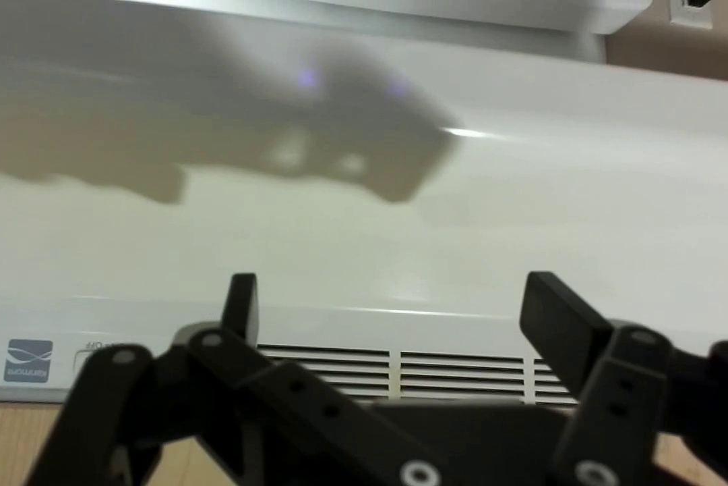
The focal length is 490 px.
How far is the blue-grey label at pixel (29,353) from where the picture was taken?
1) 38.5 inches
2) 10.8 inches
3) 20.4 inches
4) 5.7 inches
2) 10.8 inches
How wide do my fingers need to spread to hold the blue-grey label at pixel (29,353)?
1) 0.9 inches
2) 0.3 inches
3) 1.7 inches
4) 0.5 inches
1) 0.9 inches
